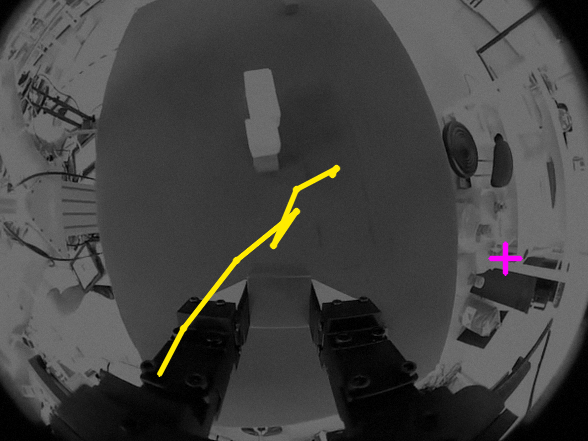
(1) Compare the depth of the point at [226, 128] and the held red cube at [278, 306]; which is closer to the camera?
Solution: the held red cube at [278, 306]
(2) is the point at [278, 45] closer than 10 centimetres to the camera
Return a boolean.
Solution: false
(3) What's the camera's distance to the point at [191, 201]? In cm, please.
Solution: 26.9 centimetres
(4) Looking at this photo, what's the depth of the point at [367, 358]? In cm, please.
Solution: 5.4 centimetres
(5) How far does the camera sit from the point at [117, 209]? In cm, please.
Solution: 25.4 centimetres
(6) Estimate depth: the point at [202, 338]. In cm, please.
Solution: 6.2 centimetres
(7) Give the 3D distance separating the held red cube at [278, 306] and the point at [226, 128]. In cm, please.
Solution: 26.4 centimetres
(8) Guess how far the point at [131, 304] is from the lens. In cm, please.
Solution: 26.4 centimetres
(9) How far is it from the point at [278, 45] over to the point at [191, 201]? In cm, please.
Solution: 31.1 centimetres
